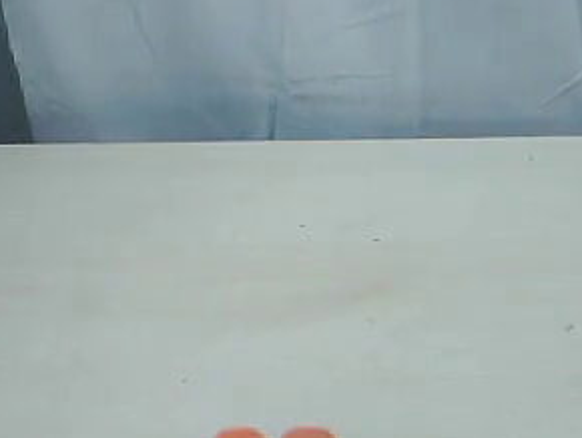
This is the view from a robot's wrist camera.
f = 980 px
From the look of it, the surface at column 416, row 117 is 73.0 cm from the camera.
Straight-line distance, the surface at column 416, row 117 to the surface at column 249, row 23: 14.0 cm.
The estimated depth of the surface at column 382, row 71 from the camera is 71.8 cm.
